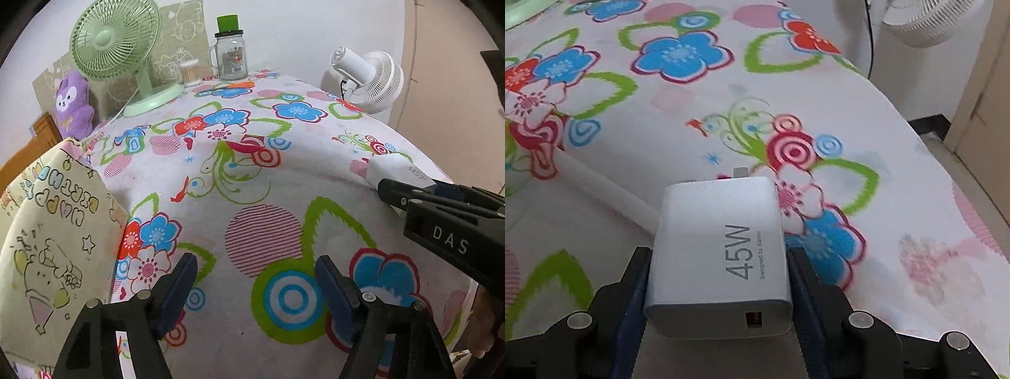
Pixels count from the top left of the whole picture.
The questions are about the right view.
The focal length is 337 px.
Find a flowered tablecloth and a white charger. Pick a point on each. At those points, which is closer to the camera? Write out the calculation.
Flowered tablecloth: pixel (695, 102), depth ≈ 21.3 cm
White charger: pixel (724, 255), depth ≈ 10.2 cm
Comparison: 10.2 < 21.3
Closer to the camera: white charger
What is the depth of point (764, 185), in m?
0.124
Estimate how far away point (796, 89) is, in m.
0.215
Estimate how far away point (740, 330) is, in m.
0.101
